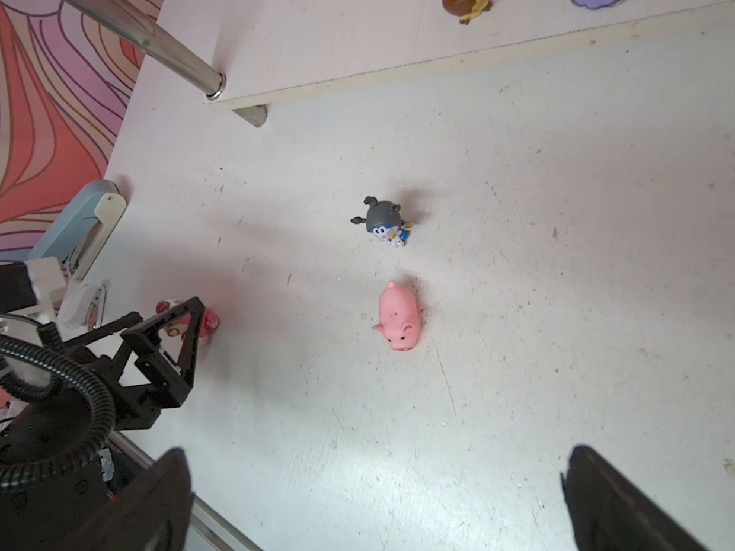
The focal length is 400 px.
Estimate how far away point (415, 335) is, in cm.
31.3
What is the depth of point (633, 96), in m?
0.288
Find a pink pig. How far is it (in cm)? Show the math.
Location: (400, 323)
Edges: (378, 312), (421, 321)
Span in the image = √((421 − 378)² + (321 − 312)²) = 44 px
True span ≈ 3.4 cm
Distance = focal length × true span ÷ span in the image = 400 × 3.4 ÷ 44 = 30.9 cm
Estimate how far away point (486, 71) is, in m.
0.353
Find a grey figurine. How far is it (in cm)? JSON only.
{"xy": [384, 222], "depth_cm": 32.2}
